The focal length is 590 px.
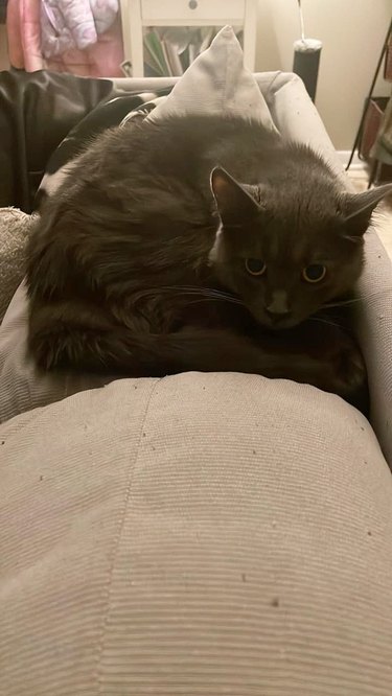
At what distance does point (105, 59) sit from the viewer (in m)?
2.76

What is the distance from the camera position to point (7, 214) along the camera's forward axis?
1471 millimetres

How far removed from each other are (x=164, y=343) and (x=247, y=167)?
444 millimetres

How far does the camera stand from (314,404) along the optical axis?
767mm

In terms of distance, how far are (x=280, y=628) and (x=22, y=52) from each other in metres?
2.95

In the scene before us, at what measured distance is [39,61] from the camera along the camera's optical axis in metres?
2.71

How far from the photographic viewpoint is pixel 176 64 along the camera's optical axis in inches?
108

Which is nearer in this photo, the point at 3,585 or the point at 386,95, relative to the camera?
the point at 3,585

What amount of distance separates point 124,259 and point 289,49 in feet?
7.86

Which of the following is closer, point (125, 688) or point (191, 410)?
point (125, 688)

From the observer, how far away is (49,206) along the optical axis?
1.22 metres

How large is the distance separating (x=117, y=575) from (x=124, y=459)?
0.51 ft

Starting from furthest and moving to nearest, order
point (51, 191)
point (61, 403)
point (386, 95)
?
point (386, 95)
point (51, 191)
point (61, 403)

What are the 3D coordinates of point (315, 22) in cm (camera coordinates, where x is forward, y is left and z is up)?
(286, -58, 159)

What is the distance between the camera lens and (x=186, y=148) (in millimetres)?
1206

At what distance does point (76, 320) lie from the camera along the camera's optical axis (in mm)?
1012

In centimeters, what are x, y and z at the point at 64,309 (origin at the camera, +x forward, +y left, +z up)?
(104, 23, 7)

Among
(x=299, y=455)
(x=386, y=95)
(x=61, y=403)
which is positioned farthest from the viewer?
(x=386, y=95)

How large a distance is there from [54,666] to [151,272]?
0.71 meters

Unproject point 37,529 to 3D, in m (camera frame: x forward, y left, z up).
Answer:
(0.60, 0.16, -0.19)

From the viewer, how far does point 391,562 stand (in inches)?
22.1

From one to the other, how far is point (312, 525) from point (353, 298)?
605mm
